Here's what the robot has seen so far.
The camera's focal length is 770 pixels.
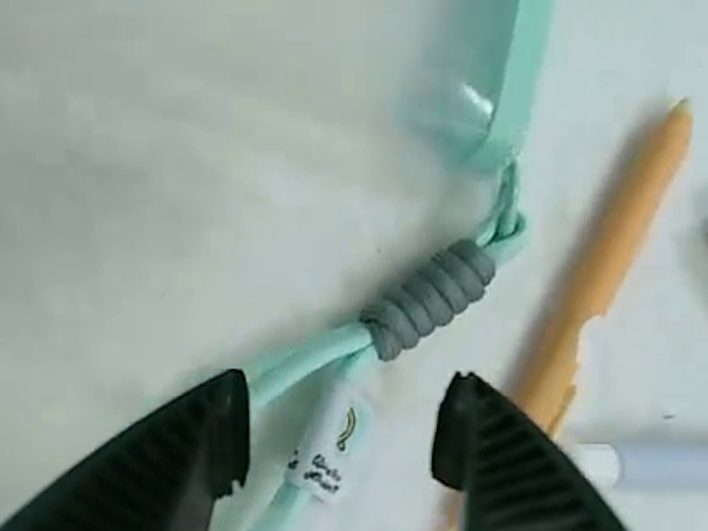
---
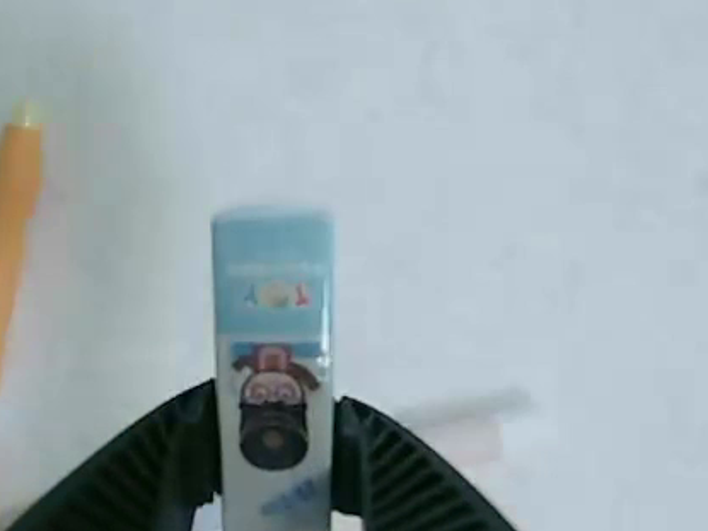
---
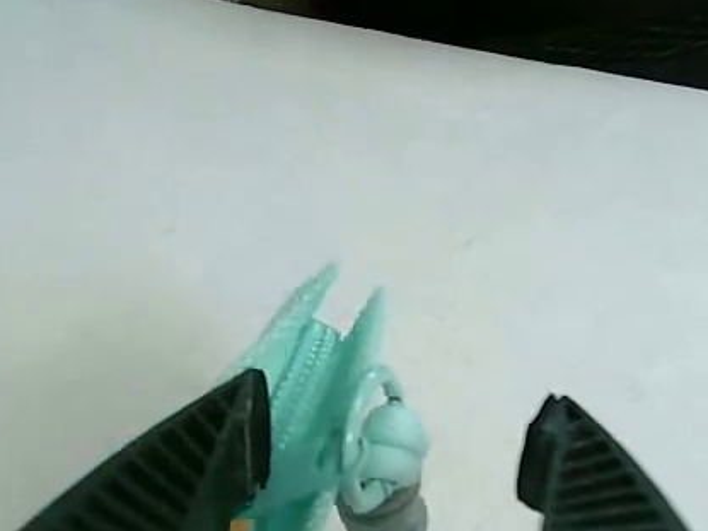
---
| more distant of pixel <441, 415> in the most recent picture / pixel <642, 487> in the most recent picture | pixel <441, 415> in the most recent picture |
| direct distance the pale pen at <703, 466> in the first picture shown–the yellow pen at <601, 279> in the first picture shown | 6.0 centimeters |
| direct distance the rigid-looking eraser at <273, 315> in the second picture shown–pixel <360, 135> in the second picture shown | 9.1 centimeters |
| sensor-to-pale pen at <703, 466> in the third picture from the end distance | 22.7 centimeters |
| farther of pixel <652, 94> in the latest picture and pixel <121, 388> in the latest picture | pixel <652, 94> in the latest picture |
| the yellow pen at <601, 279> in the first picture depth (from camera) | 22.1 centimeters |
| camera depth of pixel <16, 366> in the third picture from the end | 18.8 centimeters |
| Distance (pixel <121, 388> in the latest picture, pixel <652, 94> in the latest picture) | 27.5 centimeters |
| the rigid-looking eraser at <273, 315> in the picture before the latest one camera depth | 12.1 centimeters |
